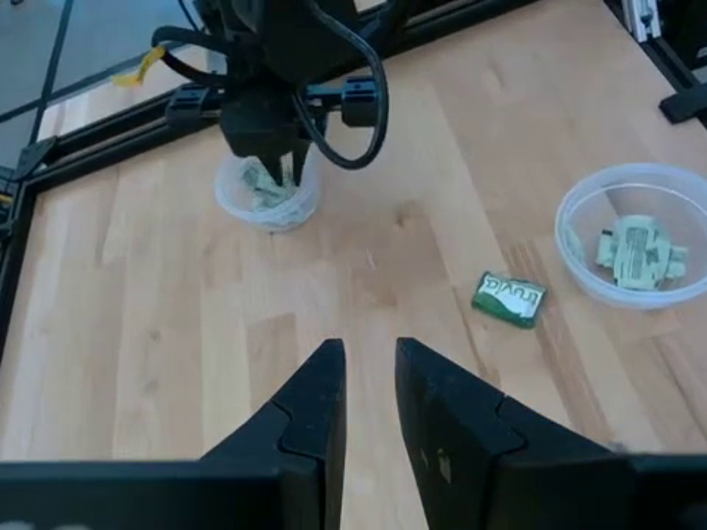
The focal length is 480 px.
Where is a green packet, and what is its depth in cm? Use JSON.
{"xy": [510, 299], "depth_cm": 36.9}
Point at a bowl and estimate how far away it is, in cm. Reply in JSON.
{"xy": [617, 200], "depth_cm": 38.5}
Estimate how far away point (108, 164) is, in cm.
62.9
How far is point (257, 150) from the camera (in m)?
0.351
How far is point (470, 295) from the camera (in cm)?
39.0
